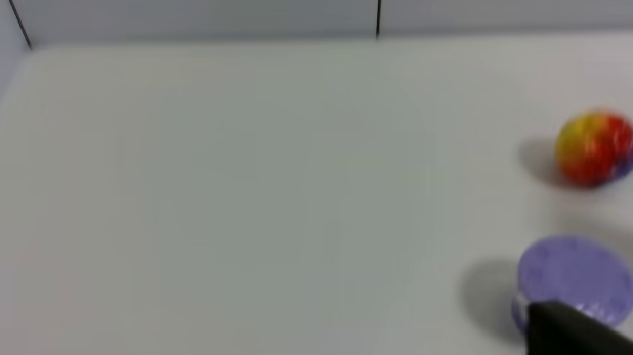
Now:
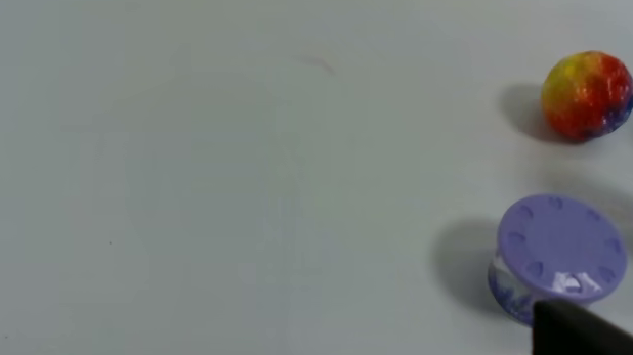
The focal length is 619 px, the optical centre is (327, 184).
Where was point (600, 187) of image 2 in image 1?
[613, 230]
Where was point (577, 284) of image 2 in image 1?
[591, 314]
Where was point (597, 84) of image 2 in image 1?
[604, 139]
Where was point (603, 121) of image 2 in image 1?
[612, 169]
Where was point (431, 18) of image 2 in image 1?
[453, 78]
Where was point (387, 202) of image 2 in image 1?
[418, 244]
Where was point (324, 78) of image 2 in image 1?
[357, 133]
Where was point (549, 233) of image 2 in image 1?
[564, 269]
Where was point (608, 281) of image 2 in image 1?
[620, 311]
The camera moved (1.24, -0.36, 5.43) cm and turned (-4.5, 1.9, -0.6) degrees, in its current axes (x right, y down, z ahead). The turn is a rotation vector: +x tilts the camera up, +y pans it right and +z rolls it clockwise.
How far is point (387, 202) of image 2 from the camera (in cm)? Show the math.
Match in image 1: (418, 244)
Lens distortion: small
With the camera's turn undone = (418, 244) rotated by (4.5, -1.9, 0.6) degrees = (396, 196)
Disparity in x = 396 - 387 = 9 px, too small to triangulate
Estimated depth ~ 44.3 cm
